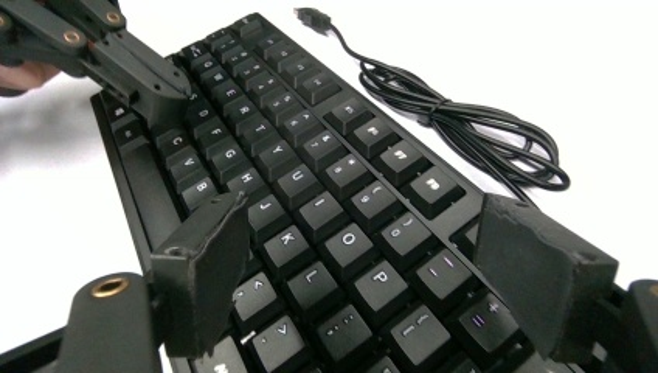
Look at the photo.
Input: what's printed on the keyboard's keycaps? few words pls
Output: white letters and symbols
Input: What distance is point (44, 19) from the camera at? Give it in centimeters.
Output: 13.7 cm
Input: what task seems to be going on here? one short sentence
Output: Robot grippers seem to be handling or positioning a keyboard.
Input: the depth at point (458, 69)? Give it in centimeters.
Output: 20.1 cm
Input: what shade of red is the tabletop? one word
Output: White
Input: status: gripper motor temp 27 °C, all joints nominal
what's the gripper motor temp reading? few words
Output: 27 °C
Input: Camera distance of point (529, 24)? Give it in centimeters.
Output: 21.6 cm
